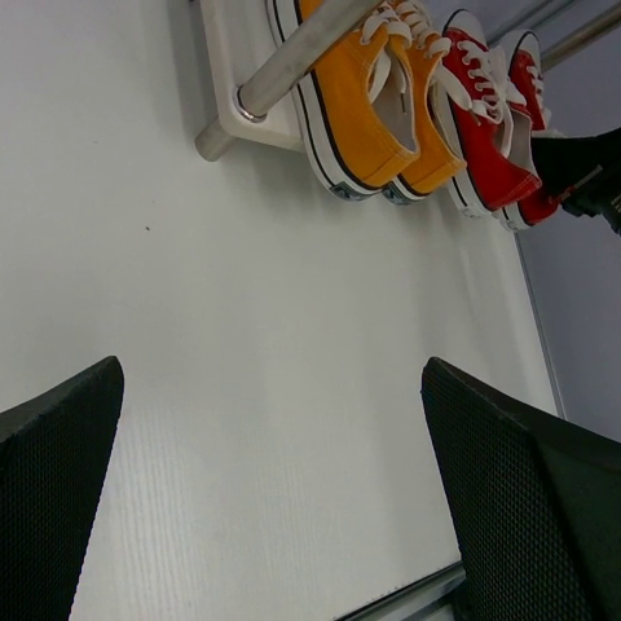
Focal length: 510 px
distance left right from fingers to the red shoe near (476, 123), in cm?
Close to 19.7 cm right.
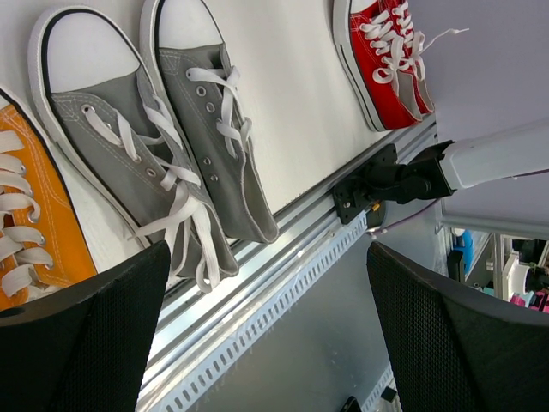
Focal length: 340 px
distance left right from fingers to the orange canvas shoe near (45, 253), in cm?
Close to 14.6 cm left.
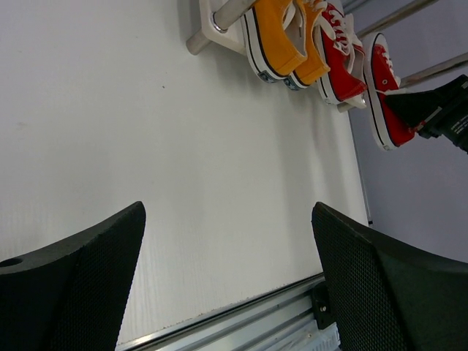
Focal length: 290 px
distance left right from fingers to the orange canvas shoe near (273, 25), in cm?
Close to 5.9 cm right.
